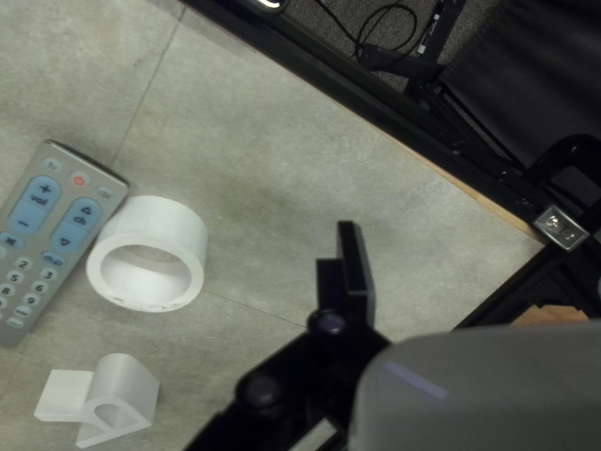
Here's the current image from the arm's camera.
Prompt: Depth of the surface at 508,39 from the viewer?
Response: approx. 94.5 centimeters

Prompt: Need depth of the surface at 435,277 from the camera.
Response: approx. 34.4 centimeters

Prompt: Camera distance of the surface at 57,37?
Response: approx. 22.5 centimeters

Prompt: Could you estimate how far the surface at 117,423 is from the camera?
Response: approx. 35.0 centimeters

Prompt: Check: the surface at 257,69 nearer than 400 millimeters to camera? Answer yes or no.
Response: yes

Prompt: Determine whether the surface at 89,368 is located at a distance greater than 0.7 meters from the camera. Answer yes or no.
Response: no

